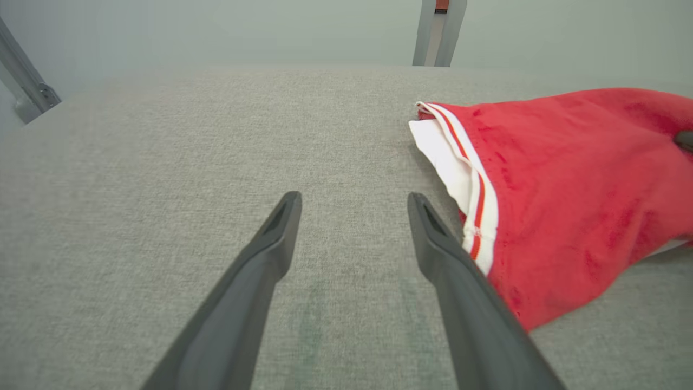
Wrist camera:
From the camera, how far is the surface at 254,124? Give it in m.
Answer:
0.242 metres
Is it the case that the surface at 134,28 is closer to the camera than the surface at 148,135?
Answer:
No
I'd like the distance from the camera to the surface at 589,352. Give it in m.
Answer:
0.119 metres
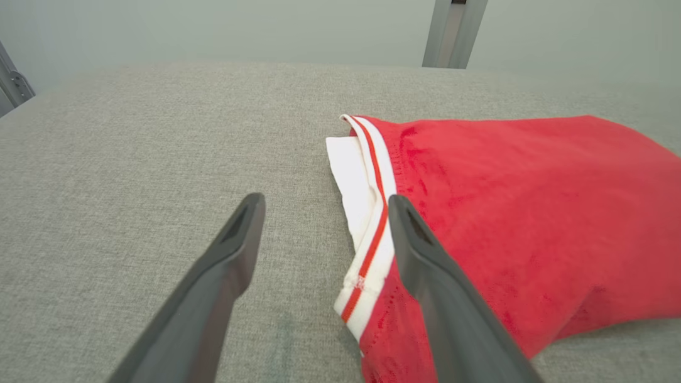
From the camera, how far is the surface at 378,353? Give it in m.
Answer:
0.118 metres
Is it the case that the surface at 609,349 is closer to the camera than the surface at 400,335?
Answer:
No
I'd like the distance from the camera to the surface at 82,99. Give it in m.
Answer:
0.295 metres
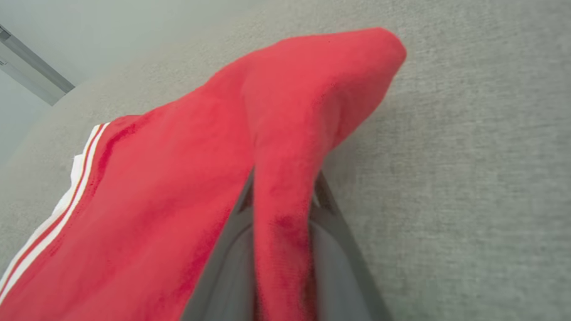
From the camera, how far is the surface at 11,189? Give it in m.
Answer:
0.328 metres
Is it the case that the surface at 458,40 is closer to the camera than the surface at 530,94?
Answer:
No
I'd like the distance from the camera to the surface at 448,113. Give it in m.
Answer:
0.127 metres
